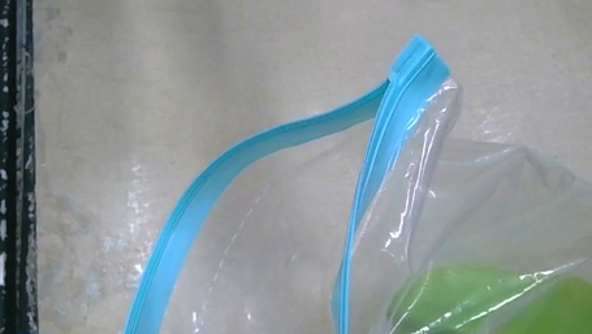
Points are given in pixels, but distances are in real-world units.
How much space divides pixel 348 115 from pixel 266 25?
0.084m

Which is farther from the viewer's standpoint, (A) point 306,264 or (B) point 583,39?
(B) point 583,39

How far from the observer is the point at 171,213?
318mm

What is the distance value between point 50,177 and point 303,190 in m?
0.147

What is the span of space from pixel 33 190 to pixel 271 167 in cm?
13.6

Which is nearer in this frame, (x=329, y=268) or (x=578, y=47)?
(x=329, y=268)

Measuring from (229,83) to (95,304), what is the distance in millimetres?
147

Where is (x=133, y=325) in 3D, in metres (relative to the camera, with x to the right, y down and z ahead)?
(-0.082, 0.081, 0.290)

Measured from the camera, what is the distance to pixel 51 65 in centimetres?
37.3

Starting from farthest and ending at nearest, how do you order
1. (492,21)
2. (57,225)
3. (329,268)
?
(492,21), (57,225), (329,268)

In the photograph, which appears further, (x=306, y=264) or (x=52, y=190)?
(x=52, y=190)

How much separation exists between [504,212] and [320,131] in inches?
4.43

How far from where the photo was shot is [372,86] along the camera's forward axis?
0.340 metres

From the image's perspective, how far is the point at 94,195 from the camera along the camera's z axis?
0.330m

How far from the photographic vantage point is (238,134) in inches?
13.23

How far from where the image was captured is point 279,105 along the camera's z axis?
1.120 feet

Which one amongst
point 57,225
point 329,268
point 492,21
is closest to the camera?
point 329,268

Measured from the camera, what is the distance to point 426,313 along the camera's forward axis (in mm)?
233

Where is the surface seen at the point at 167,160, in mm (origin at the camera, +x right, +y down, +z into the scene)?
(-73, -3, 334)

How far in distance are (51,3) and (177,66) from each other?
10.4cm

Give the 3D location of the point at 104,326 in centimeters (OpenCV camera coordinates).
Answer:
(-9.8, 8.3, 29.6)

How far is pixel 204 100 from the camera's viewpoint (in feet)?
1.145

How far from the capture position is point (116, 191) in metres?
0.330
